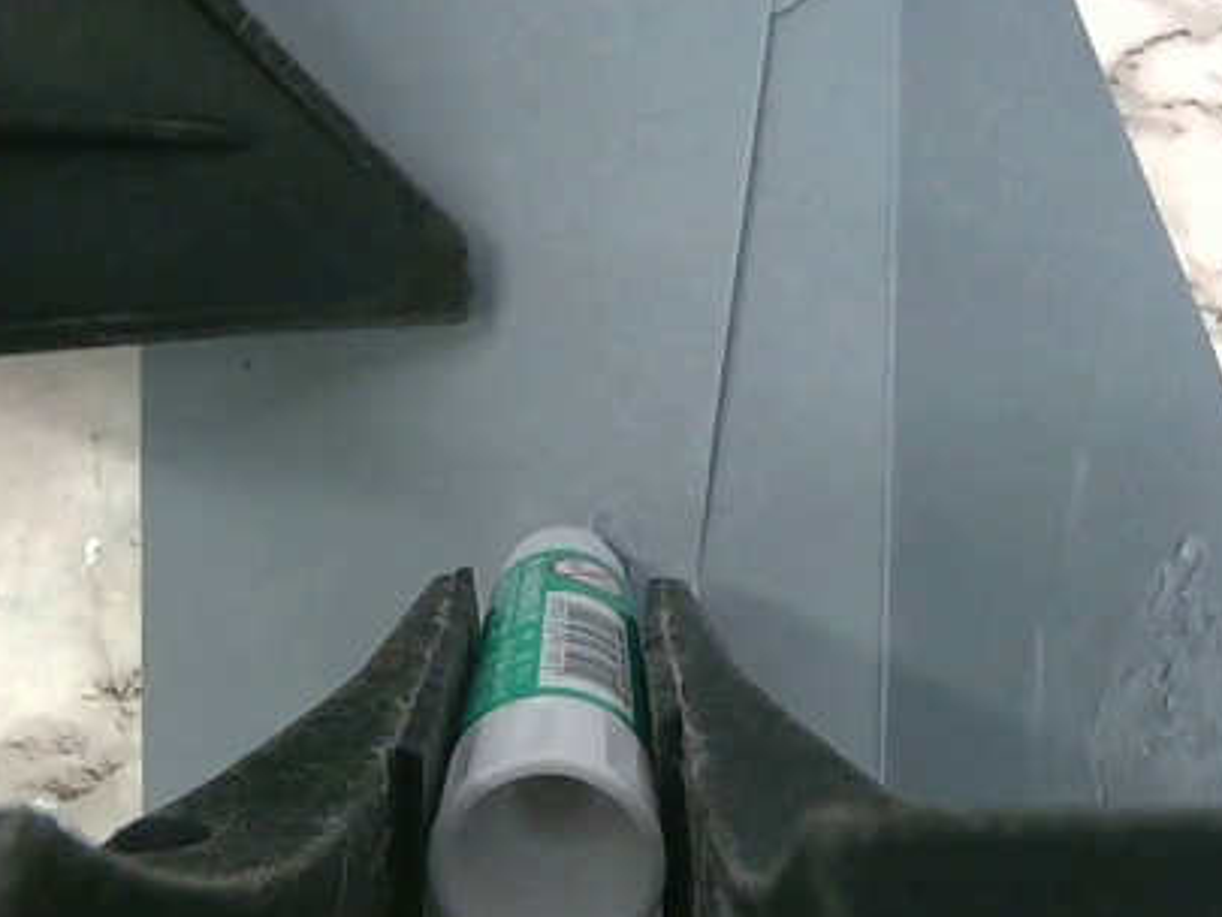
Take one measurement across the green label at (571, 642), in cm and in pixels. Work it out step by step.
Real size ≈ 1.7 cm
Endpoints: (484, 635), (638, 648)
Size in pixels = sqrt((638 - 484)^2 + (648 - 635)^2) = 155 px
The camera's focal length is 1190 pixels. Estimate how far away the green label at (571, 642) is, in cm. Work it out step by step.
Distance = focal length * real size / size in pixels = 1190 * 1.7 / 155 = 13.1 cm
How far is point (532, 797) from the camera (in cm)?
9.8
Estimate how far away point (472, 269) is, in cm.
17.1
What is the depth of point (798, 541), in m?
0.166
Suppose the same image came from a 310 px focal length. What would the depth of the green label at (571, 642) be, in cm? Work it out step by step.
Distance = focal length * real size / size in pixels = 310 * 1.7 / 155 = 3.4 cm
